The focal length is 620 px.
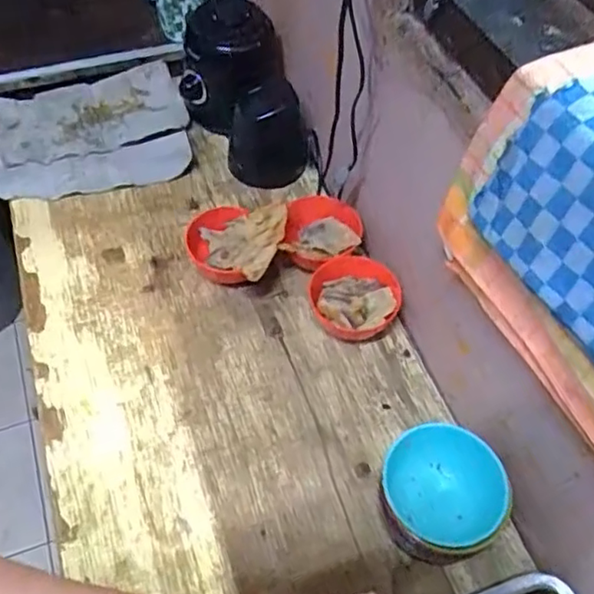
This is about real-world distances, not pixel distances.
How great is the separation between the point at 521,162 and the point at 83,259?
585mm

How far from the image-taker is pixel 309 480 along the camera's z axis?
666 mm

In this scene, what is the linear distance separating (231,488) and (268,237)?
0.989 ft

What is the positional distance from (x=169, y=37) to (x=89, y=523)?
0.79 metres

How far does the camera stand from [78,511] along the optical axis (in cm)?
63.1

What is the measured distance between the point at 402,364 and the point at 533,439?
0.21 meters

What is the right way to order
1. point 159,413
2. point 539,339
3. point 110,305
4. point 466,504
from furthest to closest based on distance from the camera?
point 110,305 → point 159,413 → point 466,504 → point 539,339

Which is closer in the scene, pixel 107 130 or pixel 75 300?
pixel 75 300

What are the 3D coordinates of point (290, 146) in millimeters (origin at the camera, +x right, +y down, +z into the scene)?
(-10, -222, 906)

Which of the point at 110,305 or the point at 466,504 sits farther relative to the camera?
the point at 110,305

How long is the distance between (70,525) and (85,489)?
0.04 meters

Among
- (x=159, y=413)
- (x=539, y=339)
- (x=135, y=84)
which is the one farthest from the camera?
(x=135, y=84)

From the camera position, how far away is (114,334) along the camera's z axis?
0.76 metres

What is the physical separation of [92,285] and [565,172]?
1.933 ft

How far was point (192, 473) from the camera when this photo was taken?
0.66 metres

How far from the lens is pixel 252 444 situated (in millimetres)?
682

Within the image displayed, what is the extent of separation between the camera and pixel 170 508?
63.7 cm

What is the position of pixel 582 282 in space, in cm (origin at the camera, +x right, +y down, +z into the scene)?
(19.7, -1.0, 42.5)

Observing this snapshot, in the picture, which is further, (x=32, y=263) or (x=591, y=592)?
(x=32, y=263)

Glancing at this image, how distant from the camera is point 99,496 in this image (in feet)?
2.10

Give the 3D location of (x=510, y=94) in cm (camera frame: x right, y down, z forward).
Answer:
(16.8, -15.9, 48.4)

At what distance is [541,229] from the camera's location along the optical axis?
449 millimetres

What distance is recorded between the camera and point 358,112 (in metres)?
0.73
